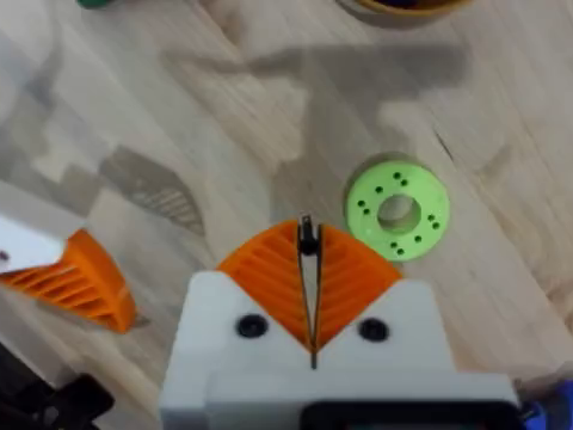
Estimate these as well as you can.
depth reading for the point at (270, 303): 16 centimeters.
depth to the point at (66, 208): 39 centimeters.
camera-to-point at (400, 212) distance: 39 centimeters.
